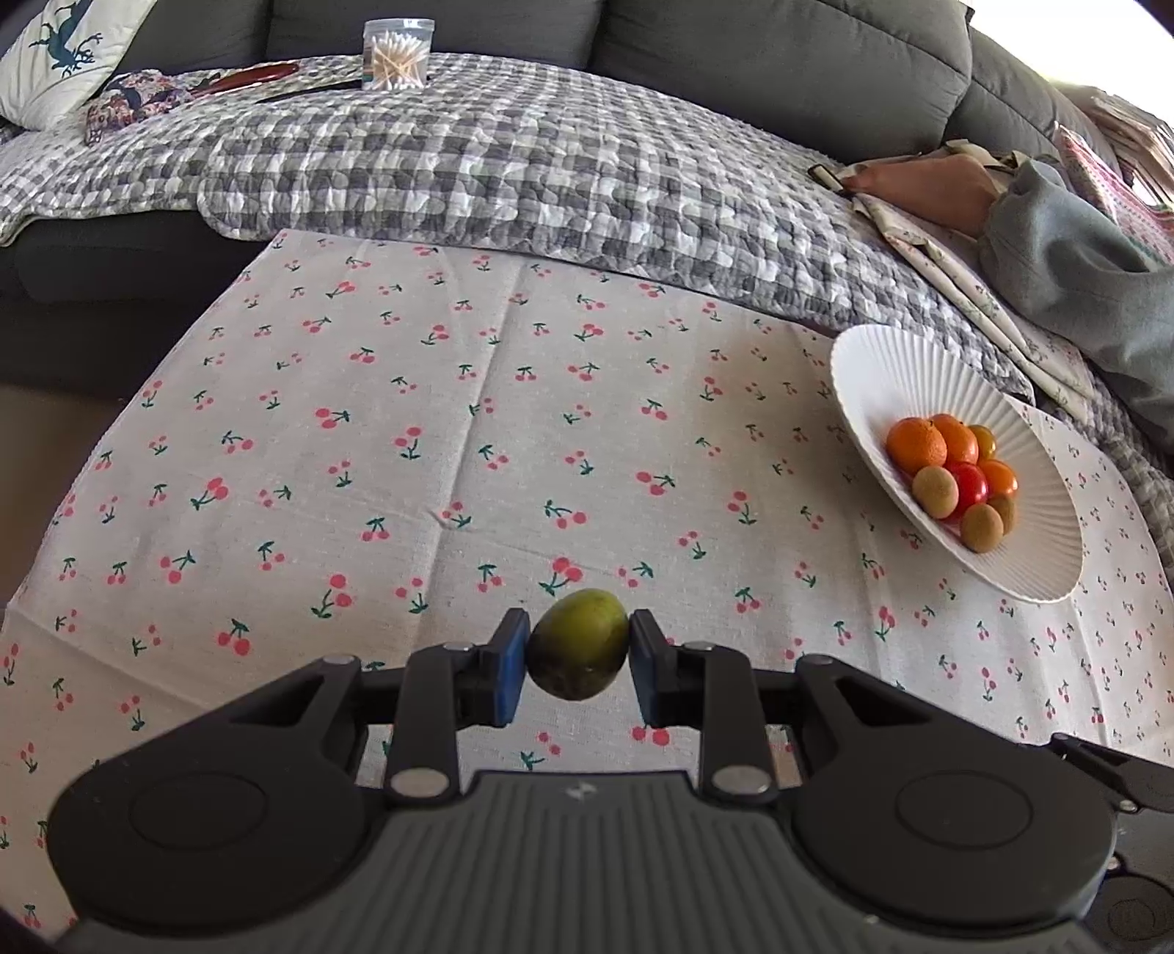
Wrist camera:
### Pulling the white ribbed bowl at (890,376) toward the side edge of the photo it's farthest from: right or left?
Left.

### Which way does the cherry-print cloth at (389,445) travel if it's shoved outward, away from the photo's middle, left or right?
Left.

